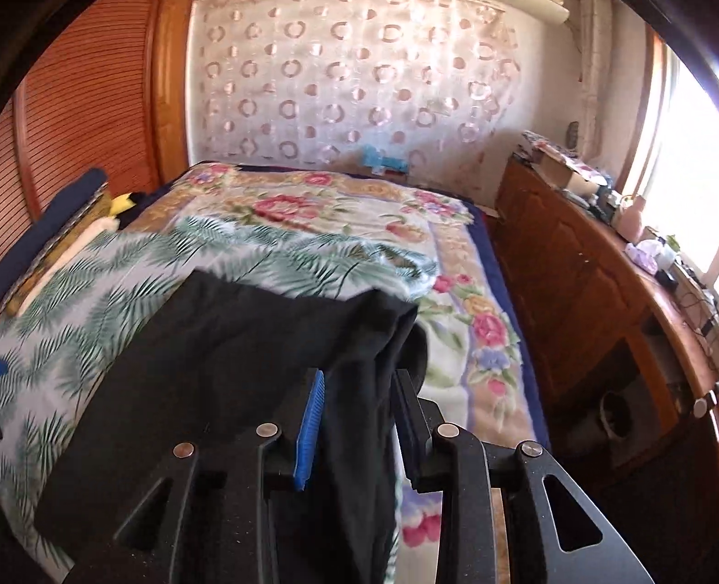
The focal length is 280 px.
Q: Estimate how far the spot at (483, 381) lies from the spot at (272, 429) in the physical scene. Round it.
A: Around 0.54 m
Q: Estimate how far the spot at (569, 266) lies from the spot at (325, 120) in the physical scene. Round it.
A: Around 1.69 m
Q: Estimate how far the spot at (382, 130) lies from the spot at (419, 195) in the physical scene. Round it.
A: Around 0.78 m
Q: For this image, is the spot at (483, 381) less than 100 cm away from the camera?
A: Yes
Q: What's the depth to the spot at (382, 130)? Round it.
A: Around 1.72 m
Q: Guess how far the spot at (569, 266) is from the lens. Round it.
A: Around 1.06 m
